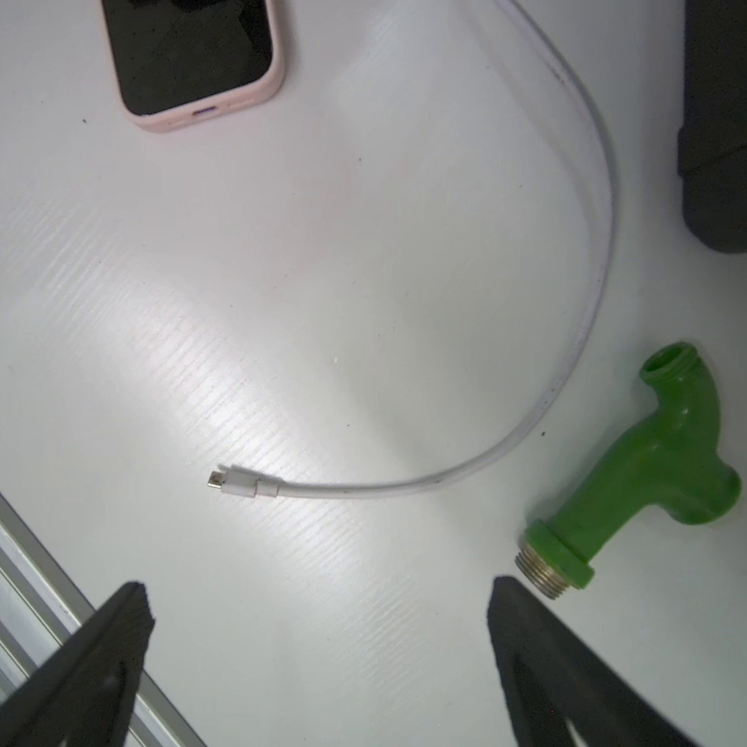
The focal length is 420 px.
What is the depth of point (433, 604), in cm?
19.7
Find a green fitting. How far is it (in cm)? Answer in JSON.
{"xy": [663, 468], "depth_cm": 15.9}
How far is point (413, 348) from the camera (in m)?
0.19
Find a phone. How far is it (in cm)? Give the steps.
Location: (198, 53)
Edge pixels: (115, 65), (284, 65)
Span in pixels = 284 - 115 = 169 px
Real span: about 7.6 cm
Distance from the camera = focal length * real span / span in pixels = 420 * 7.6 / 169 = 18.9 cm
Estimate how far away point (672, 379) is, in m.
0.16
